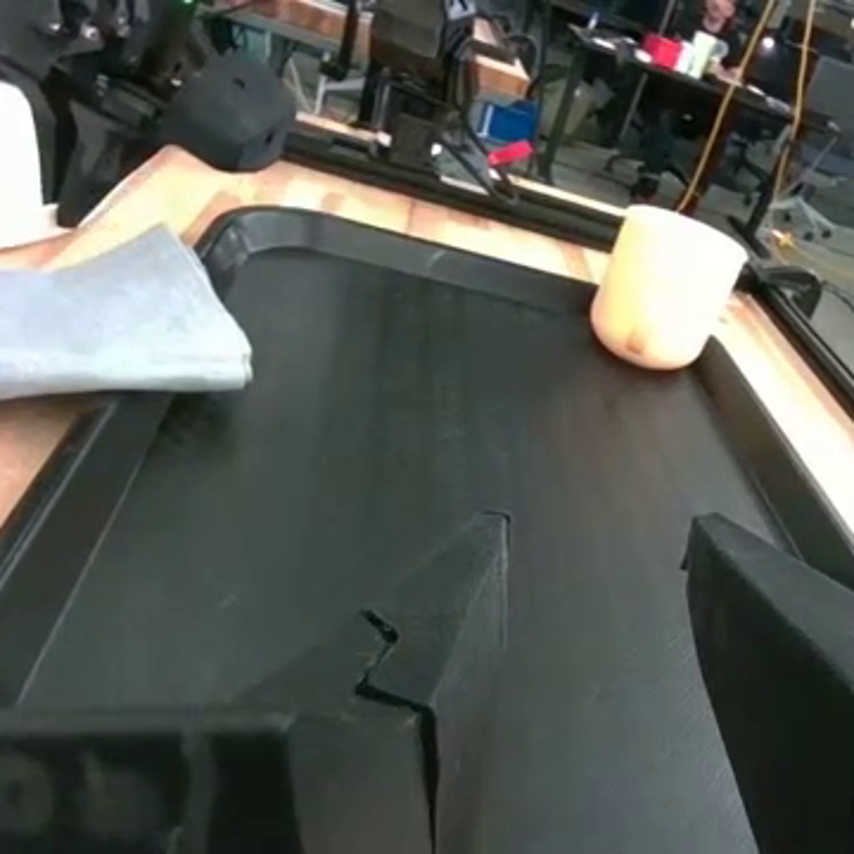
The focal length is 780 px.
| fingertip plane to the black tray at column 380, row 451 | 0.241 m |
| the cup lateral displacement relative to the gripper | 0.072 m right |
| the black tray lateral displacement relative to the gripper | 0.088 m left |
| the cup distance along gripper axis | 0.413 m |
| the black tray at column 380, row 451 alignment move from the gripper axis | 0.088 m left, 0.083 m down |
